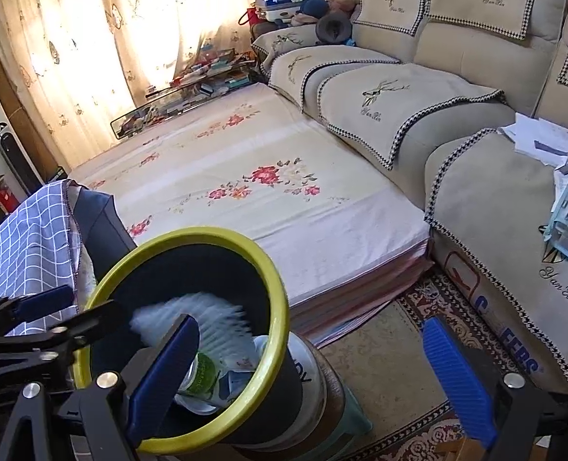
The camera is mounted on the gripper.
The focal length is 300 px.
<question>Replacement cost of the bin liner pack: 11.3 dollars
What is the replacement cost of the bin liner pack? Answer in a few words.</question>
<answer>11.3 dollars</answer>
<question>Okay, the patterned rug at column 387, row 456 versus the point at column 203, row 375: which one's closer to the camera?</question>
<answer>Pretty sure it's the point at column 203, row 375.</answer>
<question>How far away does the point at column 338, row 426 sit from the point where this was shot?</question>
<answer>Roughly 44.7 cm.</answer>
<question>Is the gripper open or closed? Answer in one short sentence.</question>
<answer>The gripper is open.</answer>
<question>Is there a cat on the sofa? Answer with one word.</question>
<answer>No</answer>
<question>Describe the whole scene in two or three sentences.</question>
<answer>A gripper is held in a home room, near a dark bin with a yellow-green rim that has some rubbish in it. Behind the bin is a low, flat surface covered with a pale floral cloth, and a beige sofa with trimmed covers runs along the right. Patterned curtains hang at the back left, and a patterned rug lies on the floor.</answer>
